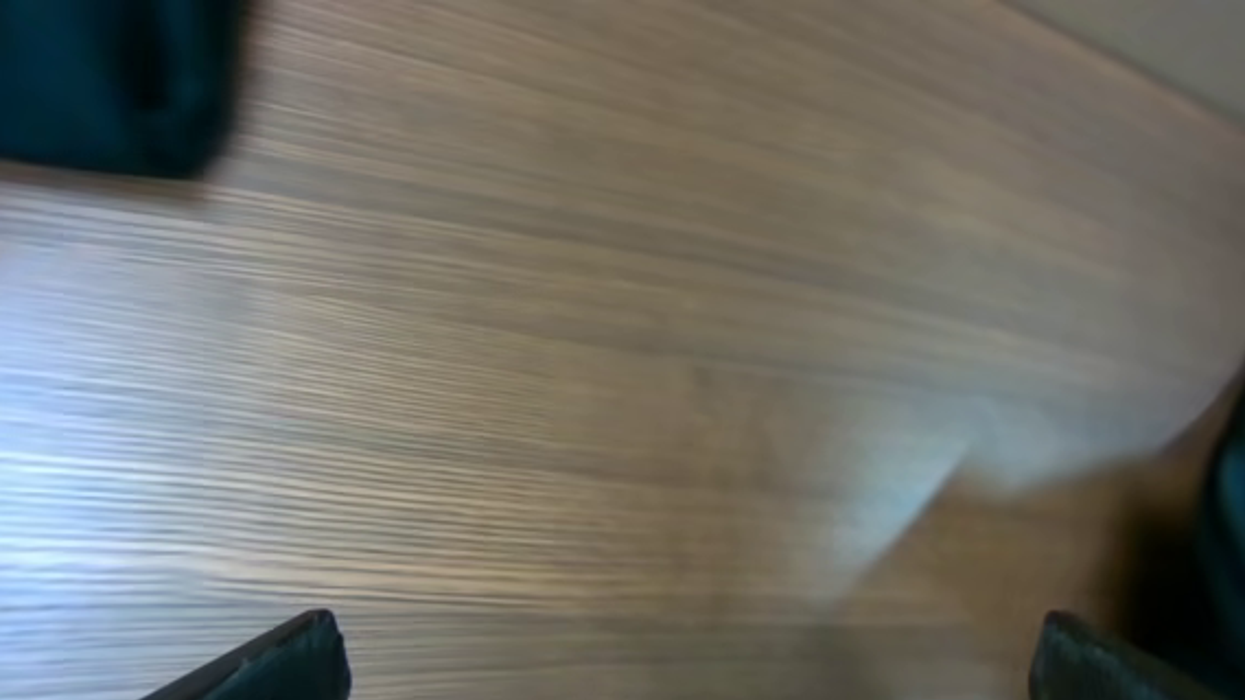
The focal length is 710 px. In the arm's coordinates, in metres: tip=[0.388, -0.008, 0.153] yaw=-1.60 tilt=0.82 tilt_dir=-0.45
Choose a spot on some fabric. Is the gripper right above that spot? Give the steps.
Fabric: pixel (112, 66)
Going straight down, the gripper lands at: (494, 614)
Gap right in the image ≈ -0.128 m
Gap up in the image ≈ 0.154 m
Image right, in the arm's axes = (cos(yaw), sin(yaw)) = (cos(-1.60), sin(-1.60)) = (-0.029, -1.000)
Image up, in the arm's axes = (-sin(yaw), cos(yaw)) = (1.000, -0.029)
Move = gap right * image right + gap up * image up = -0.128 * (-0.029, -1.000) + 0.154 * (1.000, -0.029) = (0.158, 0.124) m
Goal = tip + move = (0.388, -0.008) + (0.158, 0.124) = (0.546, 0.116) m
Length of the move = sqrt(0.158^2 + 0.124^2) = 0.201 m
Lined up (within 0.02 m)? 0.201 >= 0.02, so no
